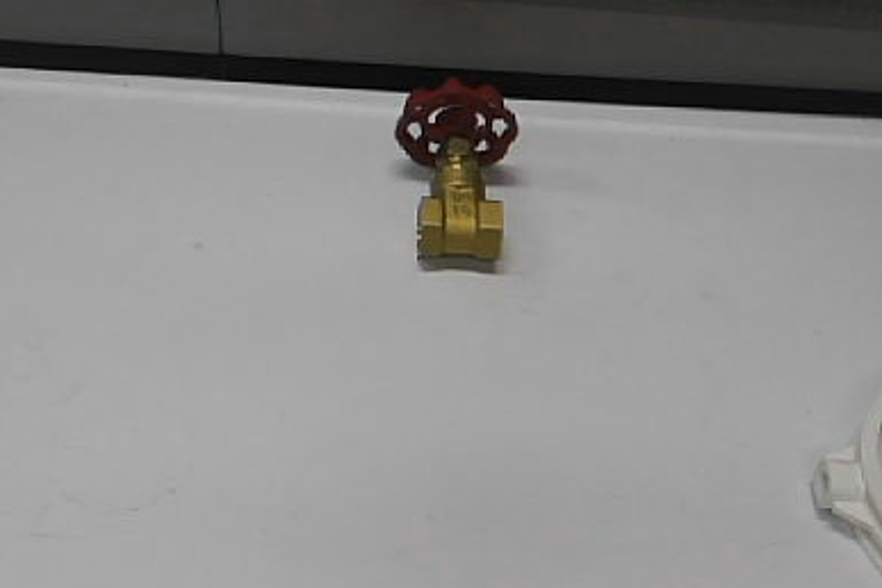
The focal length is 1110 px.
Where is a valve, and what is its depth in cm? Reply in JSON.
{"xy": [454, 128], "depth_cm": 48.1}
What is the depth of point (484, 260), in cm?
47.1
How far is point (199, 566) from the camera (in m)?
0.365
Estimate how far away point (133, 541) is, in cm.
36.8
